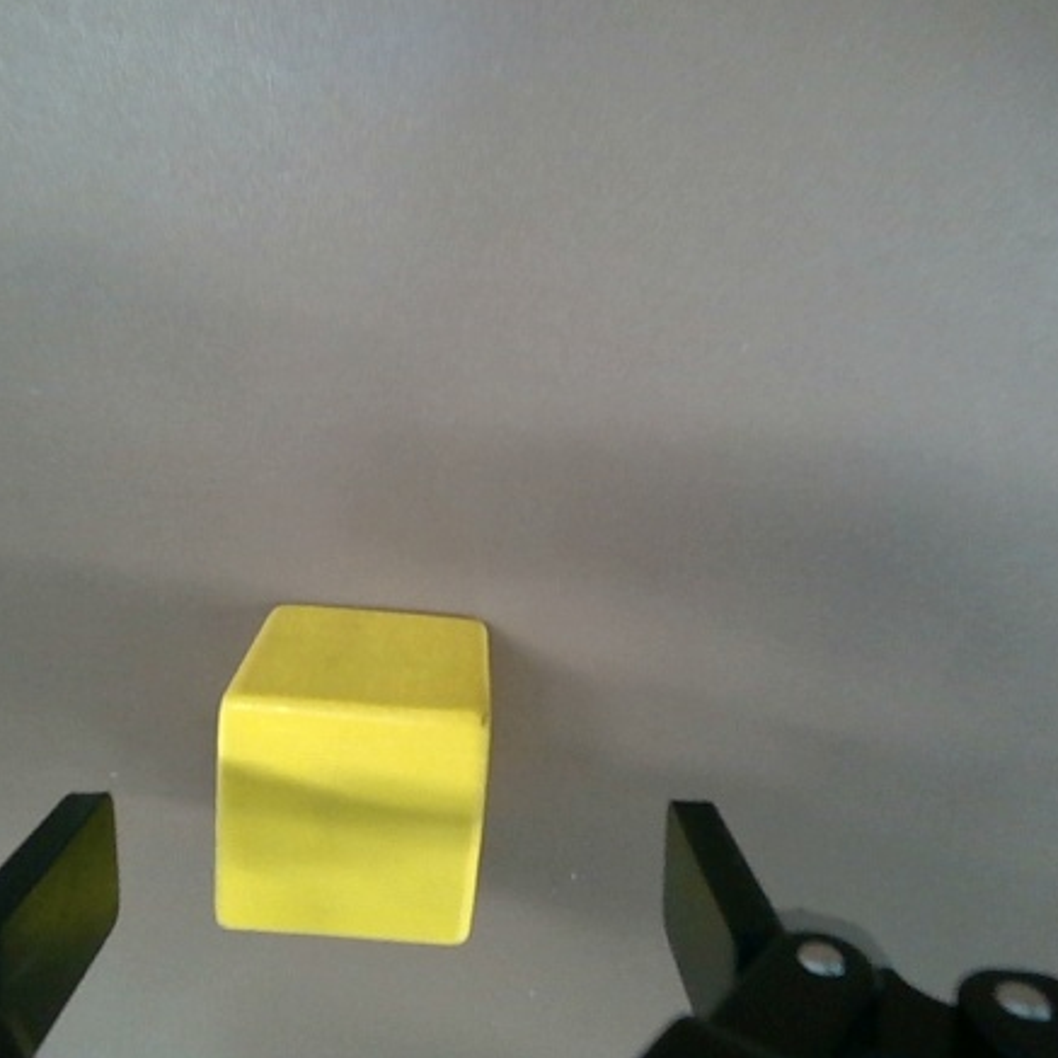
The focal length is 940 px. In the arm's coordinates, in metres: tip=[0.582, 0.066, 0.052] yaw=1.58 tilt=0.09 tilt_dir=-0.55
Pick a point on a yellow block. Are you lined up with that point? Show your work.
Yellow block: pixel (354, 807)
Going straight down, the gripper lands at: (404, 798)
Error right in the image ≈ -0.010 m
Error up in the image ≈ -0.002 m
Image right, in the arm's axes = (cos(yaw), sin(yaw)) = (cos(1.58), sin(1.58)) = (-0.009, 1.000)
Image up, in the arm's axes = (-sin(yaw), cos(yaw)) = (-1.000, -0.009)
Move = error right · image right + error up · image up = -0.010 · (-0.009, 1.000) + (-0.002) · (-1.000, -0.009) = (0.002, -0.010) m
Target = tip + move = (0.582, 0.066) + (0.002, -0.010) = (0.584, 0.056) m
Distance to move = √(0.002² + (-0.010)²) = 0.010 m
Lined up (within 0.02 m)? 0.010 < 0.02, so yes
